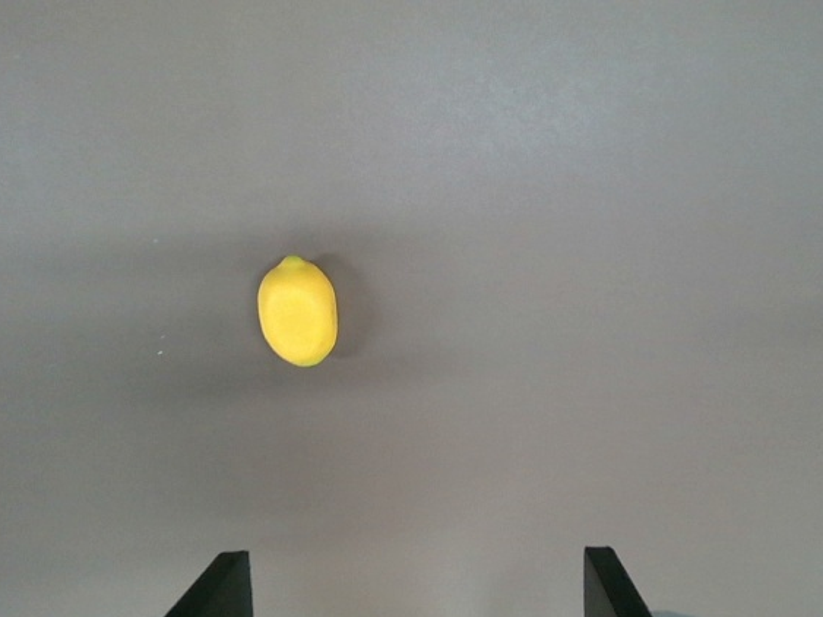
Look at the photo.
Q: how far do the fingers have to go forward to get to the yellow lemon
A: It's 28.7cm.
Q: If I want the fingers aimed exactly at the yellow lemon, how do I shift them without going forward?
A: About 10.9cm left and 6.0cm up.
